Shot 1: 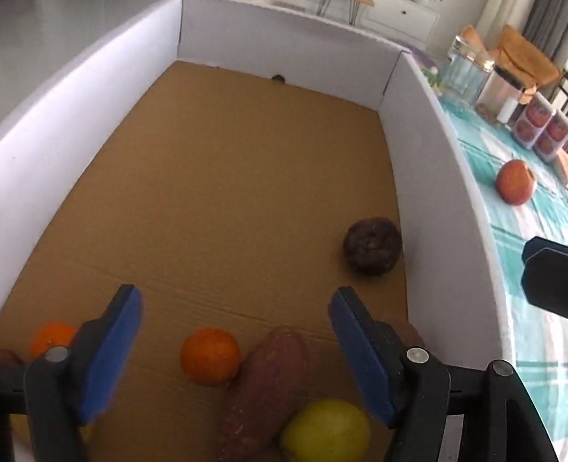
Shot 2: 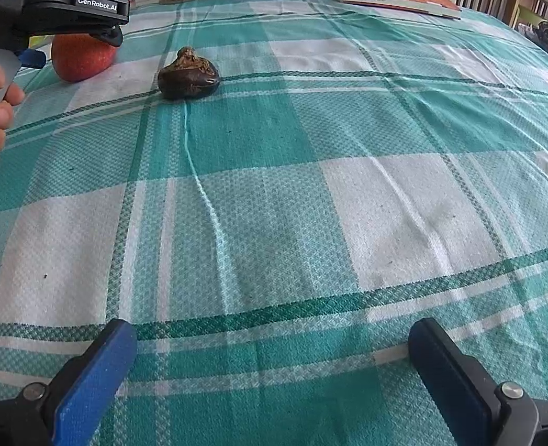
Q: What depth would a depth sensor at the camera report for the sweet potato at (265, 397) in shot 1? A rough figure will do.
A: Roughly 146 millimetres
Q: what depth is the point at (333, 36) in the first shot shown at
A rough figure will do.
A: Roughly 332 millimetres
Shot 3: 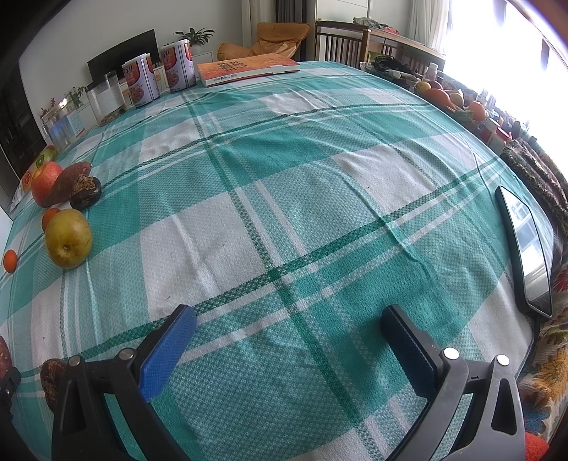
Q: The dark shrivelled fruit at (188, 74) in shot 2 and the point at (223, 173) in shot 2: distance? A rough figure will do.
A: Roughly 78 millimetres
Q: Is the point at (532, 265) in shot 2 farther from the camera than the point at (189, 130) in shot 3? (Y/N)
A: N
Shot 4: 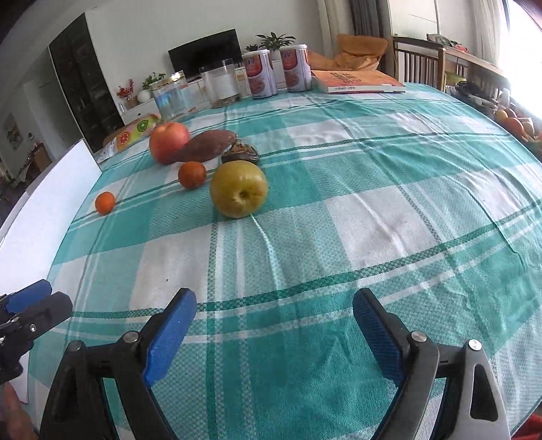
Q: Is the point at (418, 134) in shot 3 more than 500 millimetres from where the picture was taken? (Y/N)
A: N
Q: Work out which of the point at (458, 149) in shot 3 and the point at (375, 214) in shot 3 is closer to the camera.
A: The point at (375, 214) in shot 3
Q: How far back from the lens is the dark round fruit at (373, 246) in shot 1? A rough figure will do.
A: Roughly 230 millimetres
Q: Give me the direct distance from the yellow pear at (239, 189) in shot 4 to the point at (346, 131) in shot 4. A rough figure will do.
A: Roughly 194 millimetres
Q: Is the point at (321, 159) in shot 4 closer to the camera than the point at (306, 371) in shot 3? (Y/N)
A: N
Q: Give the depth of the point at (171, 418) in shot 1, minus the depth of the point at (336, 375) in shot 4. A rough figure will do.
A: 58 millimetres
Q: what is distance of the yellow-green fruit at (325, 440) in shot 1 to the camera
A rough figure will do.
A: Roughly 133 millimetres
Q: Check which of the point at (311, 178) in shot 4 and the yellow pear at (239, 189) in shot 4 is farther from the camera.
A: The point at (311, 178) in shot 4
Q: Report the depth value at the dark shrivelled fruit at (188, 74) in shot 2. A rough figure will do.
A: Roughly 183 millimetres
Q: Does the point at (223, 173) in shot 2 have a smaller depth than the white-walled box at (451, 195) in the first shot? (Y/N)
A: Y
